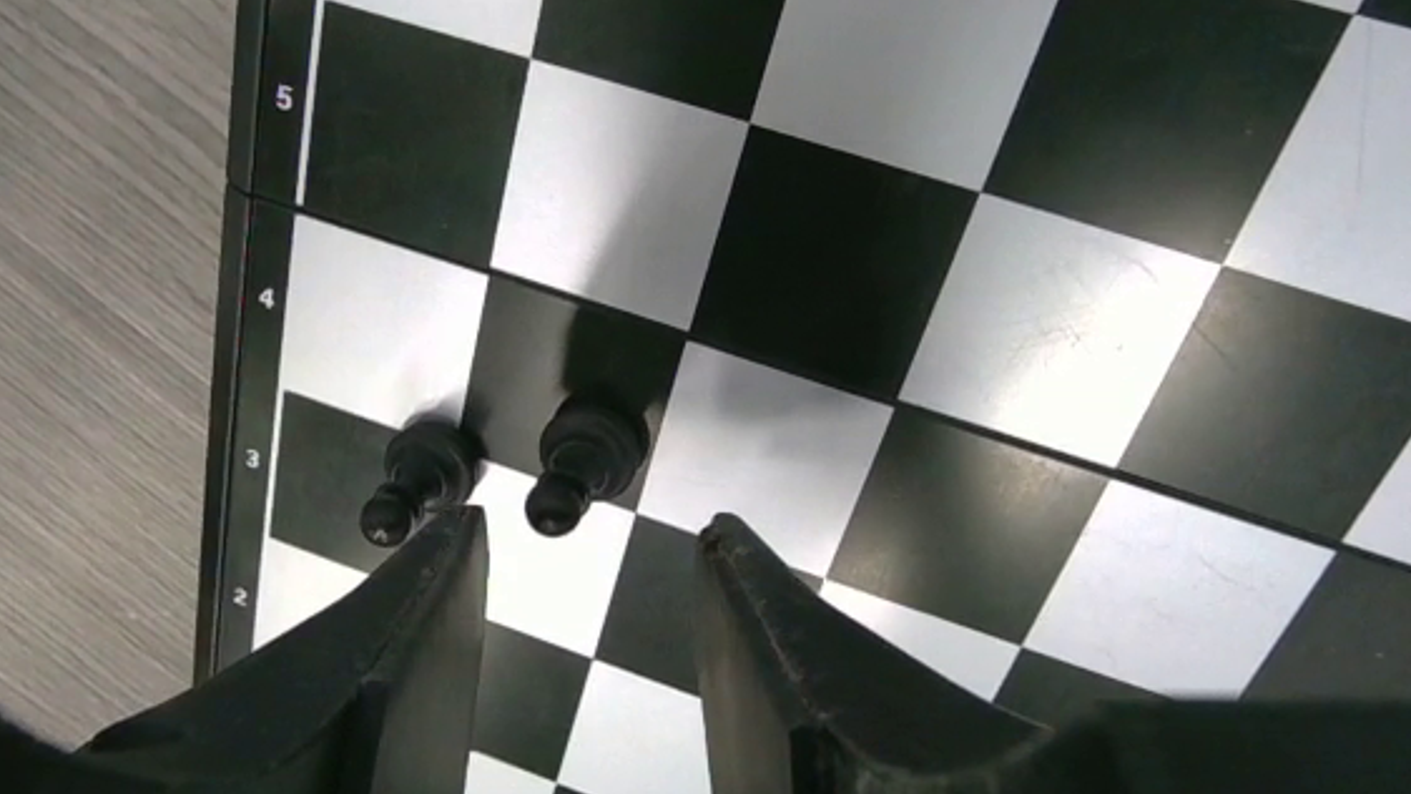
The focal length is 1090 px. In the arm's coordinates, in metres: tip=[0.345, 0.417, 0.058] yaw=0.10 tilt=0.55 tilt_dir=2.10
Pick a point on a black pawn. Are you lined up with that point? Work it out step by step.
Black pawn: at (591, 451)
Going straight down, the gripper lands at: (603, 483)
Error right in the image ≈ -0.003 m
Error up in the image ≈ 0.002 m
Image right, in the arm's axes = (cos(yaw), sin(yaw)) = (cos(0.10), sin(0.10)) = (0.995, 0.100)
Image up, in the arm's axes = (-sin(yaw), cos(yaw)) = (-0.100, 0.995)
Move = error right · image right + error up · image up = -0.003 · (0.995, 0.100) + 0.002 · (-0.100, 0.995) = (-0.003, 0.002) m
New position = tip + move = (0.345, 0.417) + (-0.003, 0.002) = (0.342, 0.419) m
Length of the move = √((-0.003)² + 0.002²) = 0.004 m
Lined up (within 0.02 m)? 0.004 < 0.02, so yes
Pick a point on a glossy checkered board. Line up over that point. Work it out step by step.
Glossy checkered board: at (1085, 207)
Going straight down, the gripper lands at: (603, 483)
Error right in the image ≈ 0.062 m
Error up in the image ≈ 0.042 m
Image right, in the arm's axes = (cos(yaw), sin(yaw)) = (cos(0.10), sin(0.10)) = (0.995, 0.100)
Image up, in the arm's axes = (-sin(yaw), cos(yaw)) = (-0.100, 0.995)
Move = error right · image right + error up · image up = 0.062 · (0.995, 0.100) + 0.042 · (-0.100, 0.995) = (0.057, 0.048) m
New position = tip + move = (0.345, 0.417) + (0.057, 0.048) = (0.402, 0.465) m
Length of the move = √(0.057² + 0.048²) = 0.075 m
Lined up before moving (within 0.02 m)? 0.075 ≥ 0.02, so no
